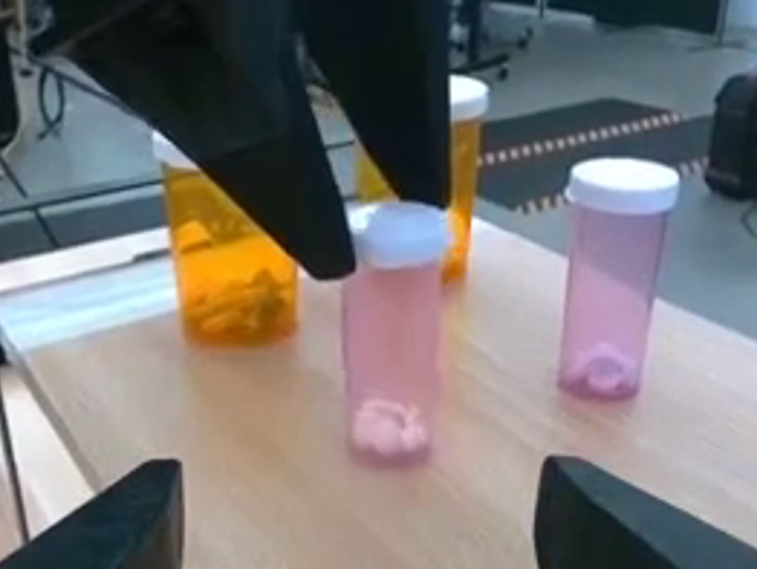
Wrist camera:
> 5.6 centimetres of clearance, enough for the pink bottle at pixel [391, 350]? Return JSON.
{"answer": true}
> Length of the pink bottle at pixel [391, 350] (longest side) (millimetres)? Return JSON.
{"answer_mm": 64}
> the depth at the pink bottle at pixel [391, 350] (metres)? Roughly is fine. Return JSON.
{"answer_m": 0.22}
